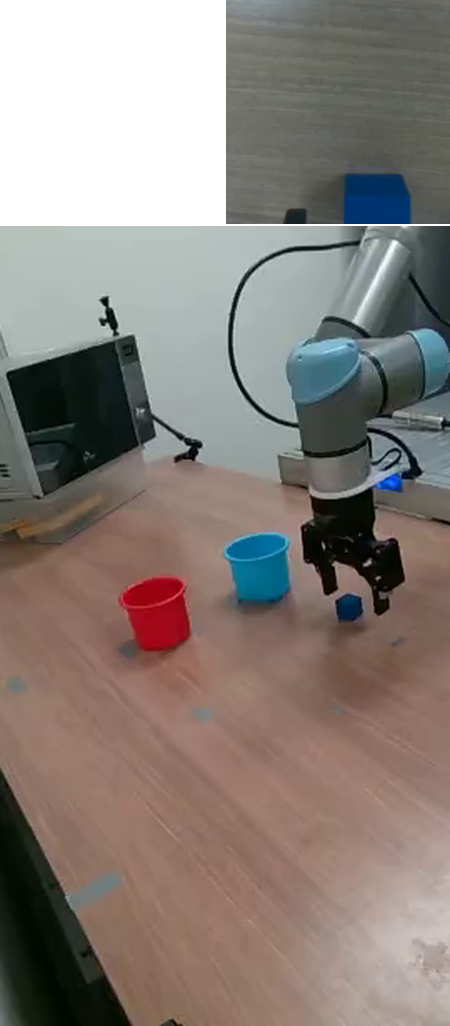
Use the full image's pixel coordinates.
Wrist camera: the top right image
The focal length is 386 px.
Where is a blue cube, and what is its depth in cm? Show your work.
Location: (377, 202)
Endpoints: (344, 204), (410, 204)
Apparent size = 410 - 344 = 66 px
Real size ≈ 2.5 cm
Depth = focal length × real size / apparent size = 386 × 2.5 / 66 = 14.6 cm
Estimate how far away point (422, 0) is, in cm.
16.6
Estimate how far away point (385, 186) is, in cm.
15.8
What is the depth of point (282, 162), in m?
0.173
